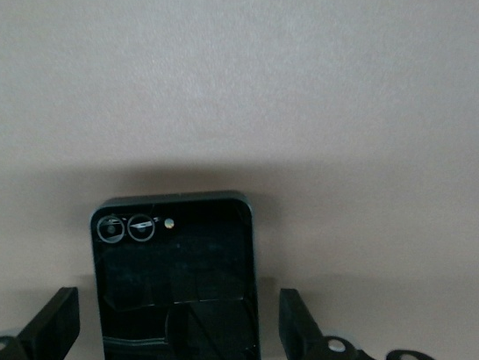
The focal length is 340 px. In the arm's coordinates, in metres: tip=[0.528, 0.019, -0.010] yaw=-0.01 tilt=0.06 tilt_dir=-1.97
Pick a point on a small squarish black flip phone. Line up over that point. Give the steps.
Small squarish black flip phone: at (175, 291)
Spot straight below the gripper: (179, 296)
Offset right in the picture ≈ 0.000 m
Offset up in the picture ≈ 0.013 m
Picture right, in the arm's axes = (cos(yaw), sin(yaw)) = (cos(-0.01), sin(-0.01)) = (1.000, -0.010)
Picture up, in the arm's axes = (-sin(yaw), cos(yaw)) = (0.010, 1.000)
Move = offset right × picture right + offset up × picture up = 0.000 × (1.000, -0.010) + 0.013 × (0.010, 1.000) = (0.000, 0.013) m
Goal = tip + move = (0.528, 0.019) + (0.000, 0.013) = (0.528, 0.032) m
Length of the move = √(0.000² + 0.013²) = 0.013 m
Lined up to begin with (within 0.02 m)? 0.013 < 0.02, so yes
